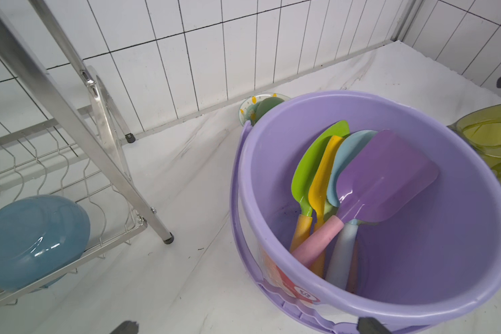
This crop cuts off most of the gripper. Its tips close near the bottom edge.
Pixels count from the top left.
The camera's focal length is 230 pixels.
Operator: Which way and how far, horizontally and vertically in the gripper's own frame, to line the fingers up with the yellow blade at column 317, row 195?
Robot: 3.6 inches to the right; 1.1 inches down.
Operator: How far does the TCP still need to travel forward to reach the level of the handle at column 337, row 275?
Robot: 5.2 inches.
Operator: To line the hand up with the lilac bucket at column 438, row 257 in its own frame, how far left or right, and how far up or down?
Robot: 6.8 inches to the right; 1.6 inches down.
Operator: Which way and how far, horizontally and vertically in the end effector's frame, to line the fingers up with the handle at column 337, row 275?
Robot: 4.3 inches to the right; 3.9 inches down.
